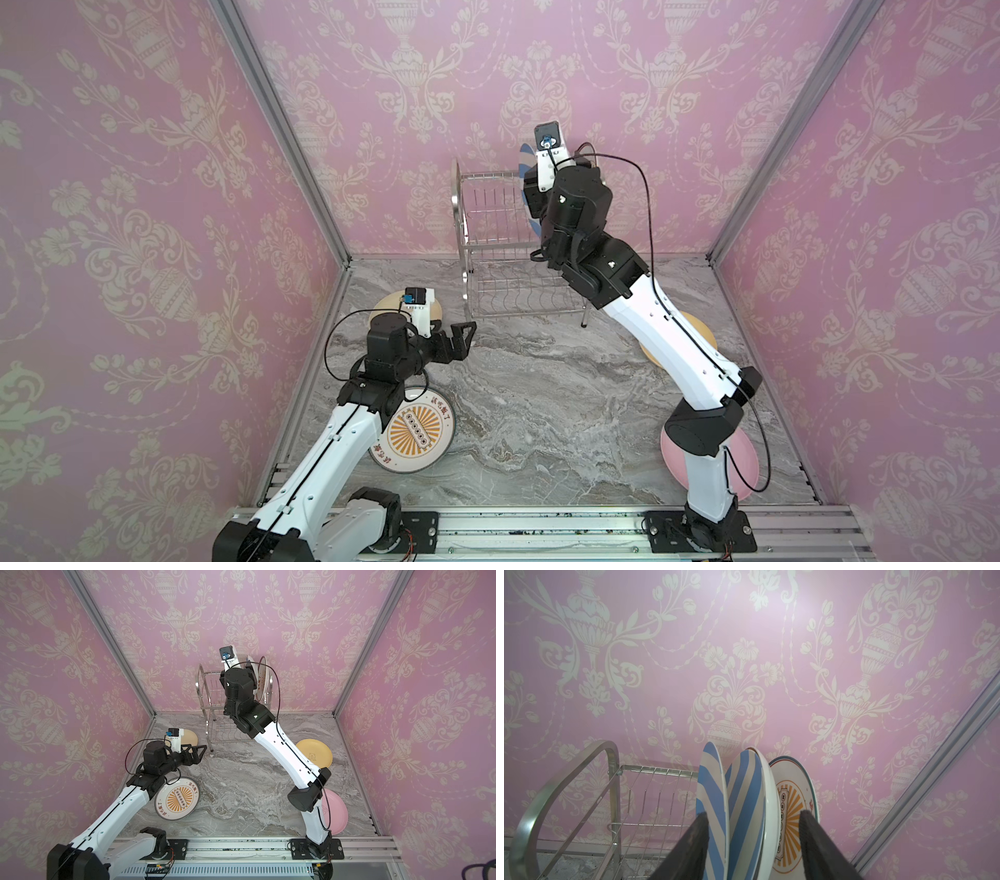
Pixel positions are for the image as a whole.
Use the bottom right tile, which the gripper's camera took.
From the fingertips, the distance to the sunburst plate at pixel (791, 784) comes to 22 centimeters.
